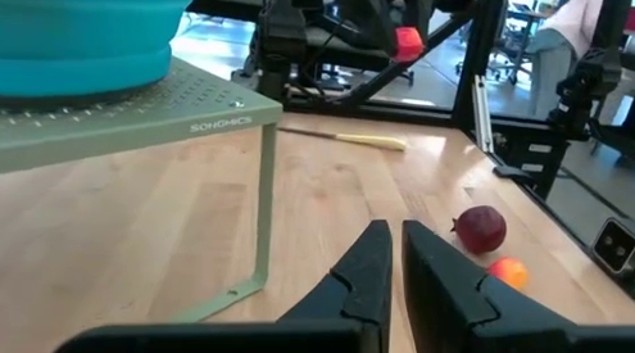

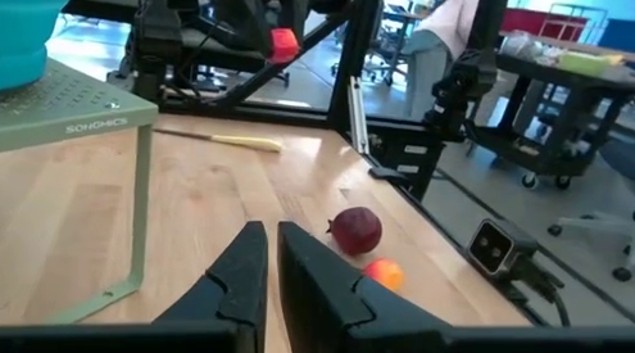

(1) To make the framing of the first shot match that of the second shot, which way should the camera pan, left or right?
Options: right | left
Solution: right
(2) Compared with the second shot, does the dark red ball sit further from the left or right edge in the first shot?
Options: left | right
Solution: left
